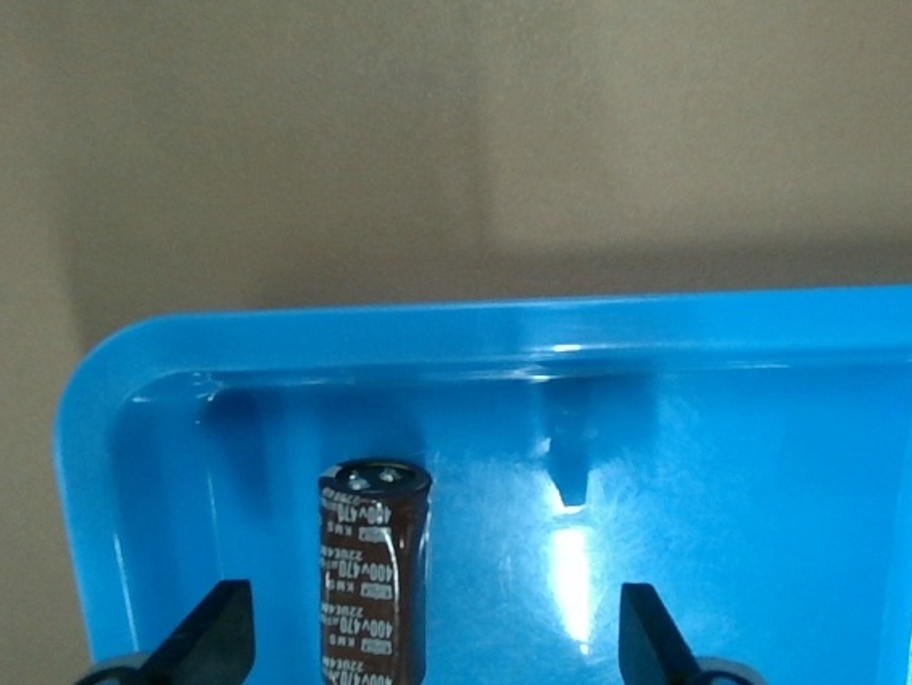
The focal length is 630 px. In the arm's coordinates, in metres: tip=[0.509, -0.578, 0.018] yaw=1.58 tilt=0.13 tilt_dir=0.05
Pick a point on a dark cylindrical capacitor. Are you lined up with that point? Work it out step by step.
Dark cylindrical capacitor: at (371, 579)
Where the gripper would land: (440, 569)
Gap right in the picture: about -0.015 m
Gap up in the picture: about 0.013 m
Picture right, in the arm's axes = (cos(yaw), sin(yaw)) = (cos(1.58), sin(1.58)) = (-0.009, 1.000)
Picture up, in the arm's axes = (-sin(yaw), cos(yaw)) = (-1.000, -0.009)
Move = gap right * picture right + gap up * picture up = -0.015 * (-0.009, 1.000) + 0.013 * (-1.000, -0.009) = (-0.013, -0.015) m
New position = tip + move = (0.509, -0.578) + (-0.013, -0.015) = (0.496, -0.593) m
Length of the move = sqrt((-0.013)^2 + (-0.015)^2) = 0.01985 m
Lined up (within 0.02 m)? 0.01985 < 0.02, so yes
